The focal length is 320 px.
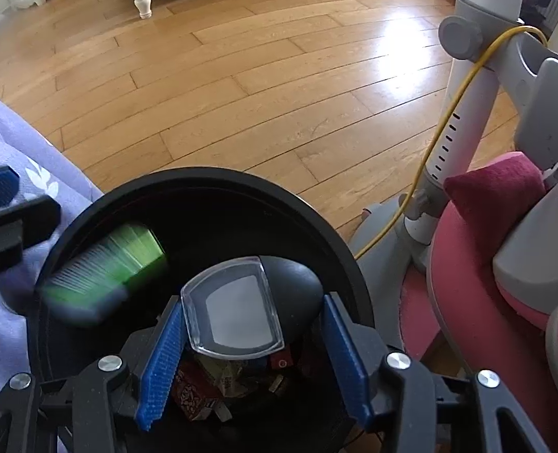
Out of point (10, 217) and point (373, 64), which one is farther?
point (373, 64)

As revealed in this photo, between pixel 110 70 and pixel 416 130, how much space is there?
1115 millimetres

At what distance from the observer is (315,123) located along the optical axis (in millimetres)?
884

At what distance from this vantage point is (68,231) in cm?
22.7

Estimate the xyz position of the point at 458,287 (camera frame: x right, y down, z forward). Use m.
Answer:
(0.198, 0.066, 0.302)

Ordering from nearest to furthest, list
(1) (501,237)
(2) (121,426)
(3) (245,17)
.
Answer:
(2) (121,426), (1) (501,237), (3) (245,17)

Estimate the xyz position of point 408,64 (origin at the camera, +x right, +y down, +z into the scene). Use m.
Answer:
(0.538, -0.649, 1.081)

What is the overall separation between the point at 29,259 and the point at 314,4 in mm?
1582

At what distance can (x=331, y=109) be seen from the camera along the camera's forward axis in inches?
36.06

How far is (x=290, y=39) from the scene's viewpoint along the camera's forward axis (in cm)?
108.2

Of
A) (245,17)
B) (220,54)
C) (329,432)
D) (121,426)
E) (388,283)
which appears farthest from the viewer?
(245,17)

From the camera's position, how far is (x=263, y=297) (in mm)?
115

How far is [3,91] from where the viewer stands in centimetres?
95.4

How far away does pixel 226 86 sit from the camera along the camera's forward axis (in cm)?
93.6

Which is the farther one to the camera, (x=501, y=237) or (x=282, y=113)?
(x=282, y=113)

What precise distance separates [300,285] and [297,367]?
36.3cm

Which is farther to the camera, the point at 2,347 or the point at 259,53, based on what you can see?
the point at 259,53

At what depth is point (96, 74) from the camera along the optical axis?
96.6 cm

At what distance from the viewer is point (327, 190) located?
786mm

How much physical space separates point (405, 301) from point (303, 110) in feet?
2.04

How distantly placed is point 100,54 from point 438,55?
4.858 ft

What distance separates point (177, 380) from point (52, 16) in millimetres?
2188

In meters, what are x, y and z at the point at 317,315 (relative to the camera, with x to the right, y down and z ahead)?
(0.015, 0.034, 0.116)
